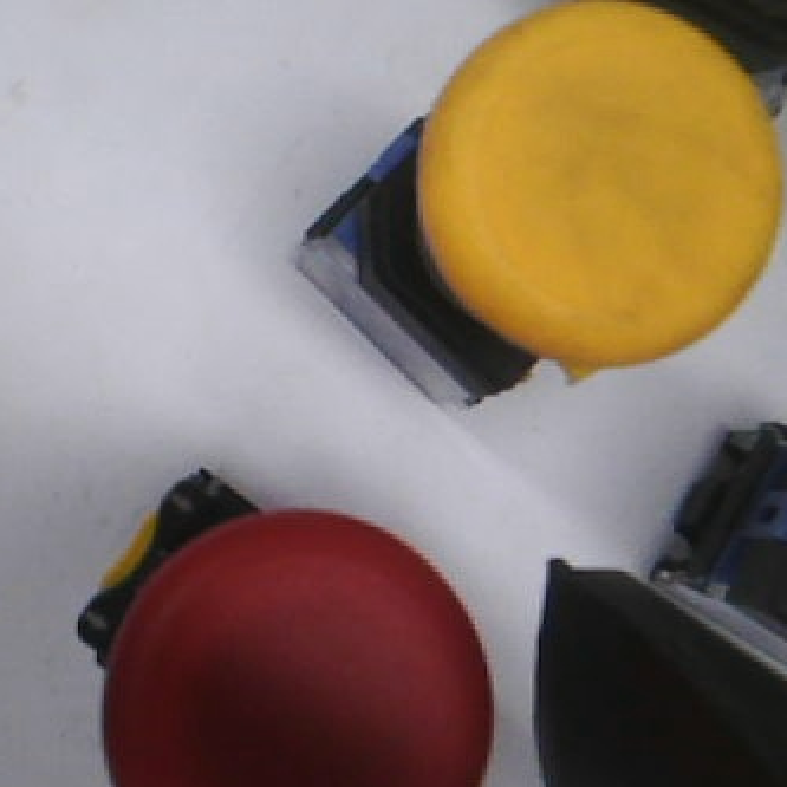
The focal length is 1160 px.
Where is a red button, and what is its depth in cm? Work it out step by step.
Location: (298, 700)
Edge pixels: (105, 713), (490, 713)
Size in the image = 490 - 105 = 385 px
Physical size: about 3.8 cm
Depth = focal length * physical size / size in the image = 1160 * 3.8 / 385 = 11.4 cm
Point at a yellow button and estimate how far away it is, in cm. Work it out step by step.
Location: (599, 168)
Edge pixels: (449, 82), (750, 283)
Size in the image = sqrt((750 - 449)^2 + (283 - 82)^2) = 362 px
Physical size: about 3.7 cm
Depth = focal length * physical size / size in the image = 1160 * 3.7 / 362 = 11.9 cm
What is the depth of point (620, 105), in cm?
11.9
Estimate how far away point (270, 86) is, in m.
0.19
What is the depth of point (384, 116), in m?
0.19
